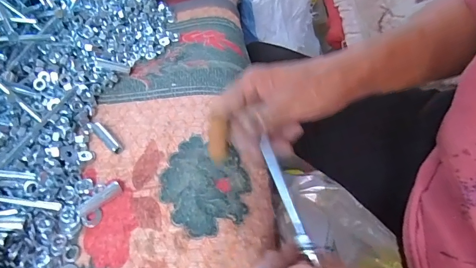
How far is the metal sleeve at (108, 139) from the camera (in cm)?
36.5
